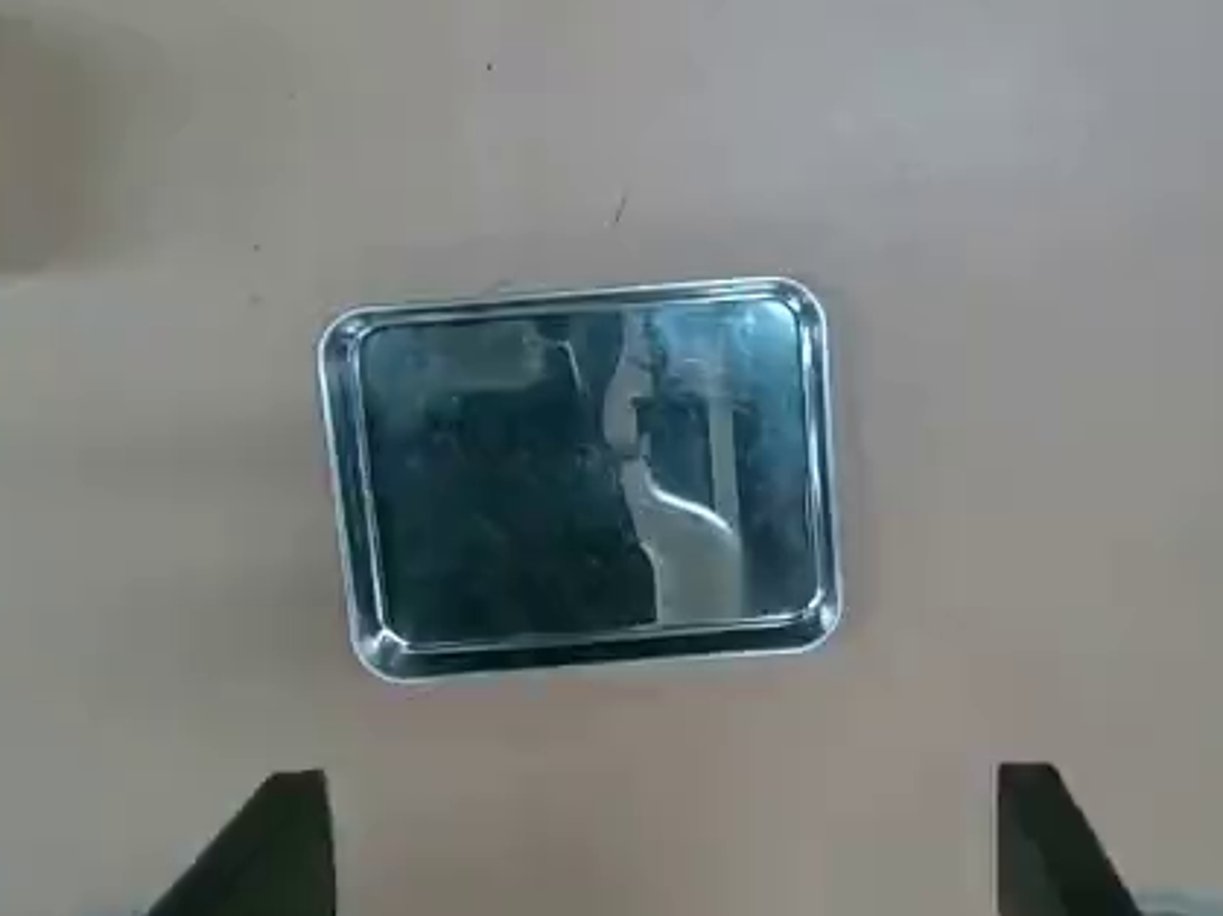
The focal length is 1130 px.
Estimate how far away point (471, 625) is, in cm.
62.1
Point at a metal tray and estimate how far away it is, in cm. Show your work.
Pixel: (588, 476)
Endpoints: (336, 498), (830, 459)
Span in the image = sqrt((830 - 336)**2 + (498 - 459)**2) = 496 px
True span ~ 26.8 cm
Distance = focal length * true span / span in the image = 1130 * 26.8 / 496 = 61.1 cm
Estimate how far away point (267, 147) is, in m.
0.591
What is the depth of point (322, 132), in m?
0.590
